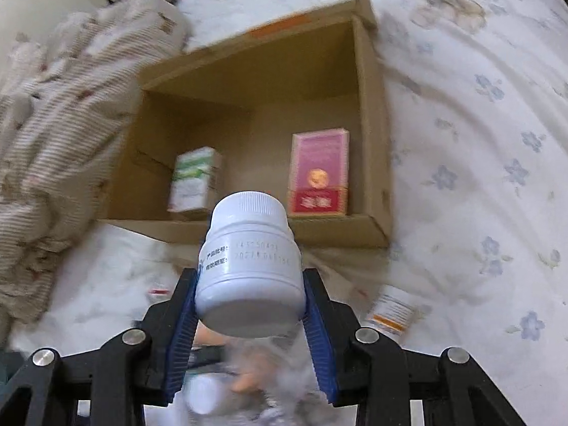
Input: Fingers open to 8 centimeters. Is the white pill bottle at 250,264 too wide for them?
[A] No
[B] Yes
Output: [A]
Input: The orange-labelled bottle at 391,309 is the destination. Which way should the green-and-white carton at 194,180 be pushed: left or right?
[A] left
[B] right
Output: [B]
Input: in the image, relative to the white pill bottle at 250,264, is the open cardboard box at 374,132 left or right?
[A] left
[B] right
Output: [B]
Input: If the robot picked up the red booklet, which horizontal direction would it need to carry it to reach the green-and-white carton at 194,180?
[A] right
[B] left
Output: [B]
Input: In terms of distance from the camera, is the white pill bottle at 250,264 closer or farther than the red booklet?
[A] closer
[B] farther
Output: [A]
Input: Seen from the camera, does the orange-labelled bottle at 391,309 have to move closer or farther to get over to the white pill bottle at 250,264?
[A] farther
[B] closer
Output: [B]
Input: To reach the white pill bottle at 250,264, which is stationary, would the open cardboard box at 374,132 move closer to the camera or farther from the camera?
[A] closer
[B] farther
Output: [A]
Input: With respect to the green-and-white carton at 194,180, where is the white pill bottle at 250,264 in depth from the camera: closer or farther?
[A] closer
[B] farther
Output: [A]
